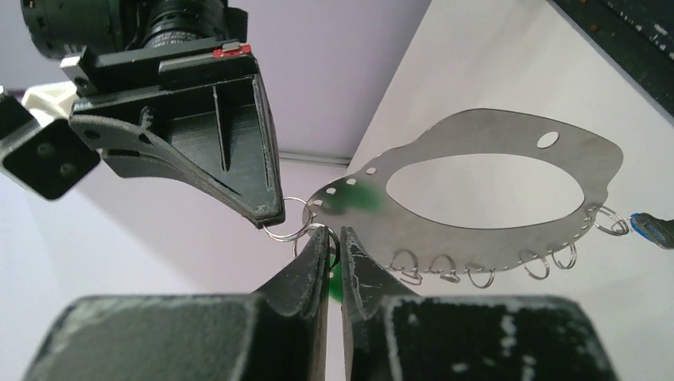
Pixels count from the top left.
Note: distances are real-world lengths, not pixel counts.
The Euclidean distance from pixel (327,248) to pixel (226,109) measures 11.1 cm.
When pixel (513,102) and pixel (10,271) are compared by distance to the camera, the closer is pixel (513,102).
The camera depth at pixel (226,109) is 18.7 cm.
